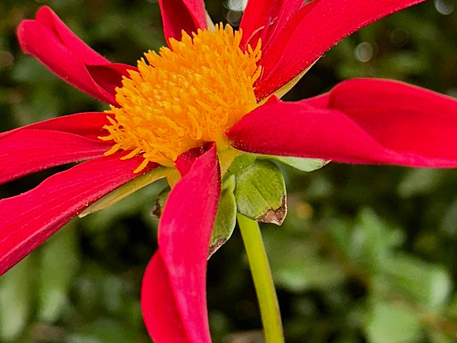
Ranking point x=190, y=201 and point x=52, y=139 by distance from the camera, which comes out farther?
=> Point x=52, y=139.
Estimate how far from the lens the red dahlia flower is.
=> 148 millimetres.
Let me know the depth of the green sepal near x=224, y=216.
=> 136 millimetres.
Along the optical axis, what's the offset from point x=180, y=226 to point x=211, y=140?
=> 22 millimetres.
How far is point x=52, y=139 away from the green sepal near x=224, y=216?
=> 32 millimetres.
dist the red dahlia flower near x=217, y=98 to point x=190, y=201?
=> 24 millimetres.
